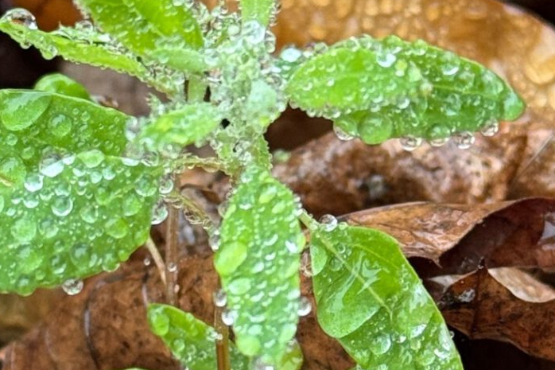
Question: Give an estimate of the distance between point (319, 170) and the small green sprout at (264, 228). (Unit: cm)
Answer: 5.0 cm

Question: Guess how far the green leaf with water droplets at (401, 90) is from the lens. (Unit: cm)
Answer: 14.6 cm

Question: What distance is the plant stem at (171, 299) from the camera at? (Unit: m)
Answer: 0.171 m

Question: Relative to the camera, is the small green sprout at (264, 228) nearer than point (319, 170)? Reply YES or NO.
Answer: YES

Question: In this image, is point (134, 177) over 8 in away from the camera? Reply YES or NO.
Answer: NO

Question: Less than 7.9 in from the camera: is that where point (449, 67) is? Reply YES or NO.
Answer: YES

